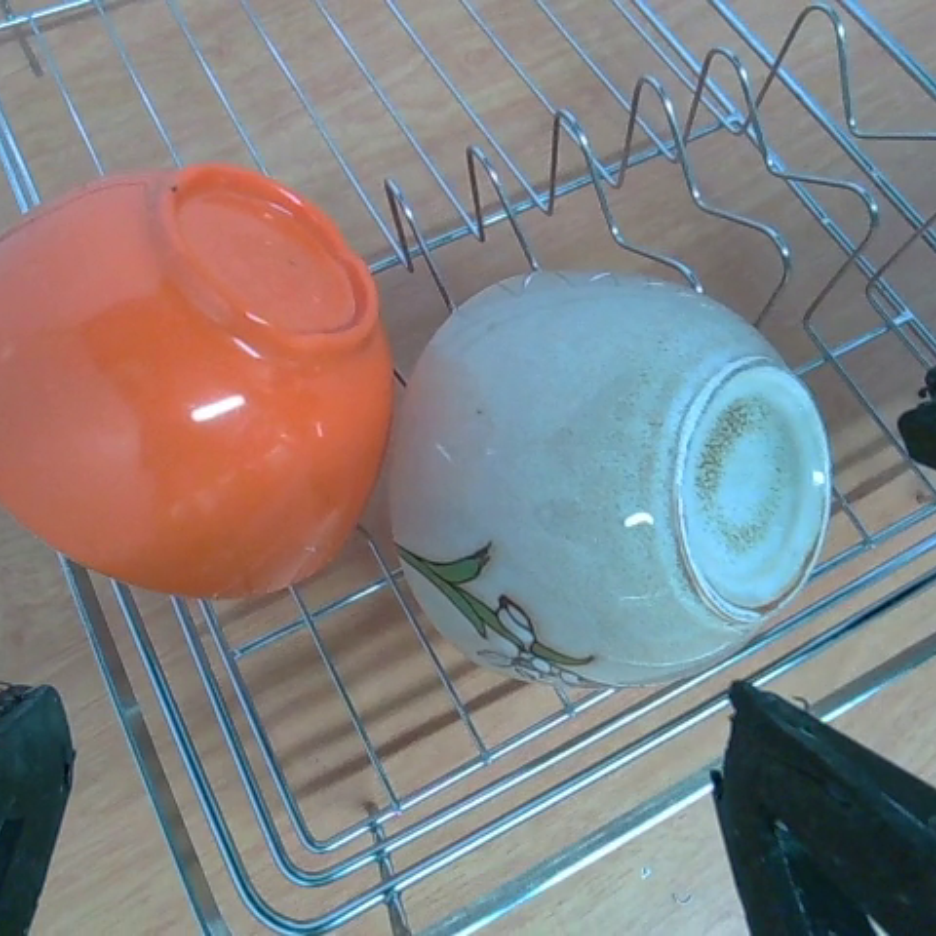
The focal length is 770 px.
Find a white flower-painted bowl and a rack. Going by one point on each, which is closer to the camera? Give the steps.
White flower-painted bowl: at (613, 472), depth ~ 15.5 cm
Rack: at (630, 121), depth ~ 34.7 cm
Depths: 15.5 < 34.7
Closer: white flower-painted bowl
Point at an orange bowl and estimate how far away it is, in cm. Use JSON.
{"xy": [127, 291], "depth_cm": 16.0}
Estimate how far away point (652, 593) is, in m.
0.157
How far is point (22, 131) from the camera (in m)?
0.345
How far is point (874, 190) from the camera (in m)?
0.341
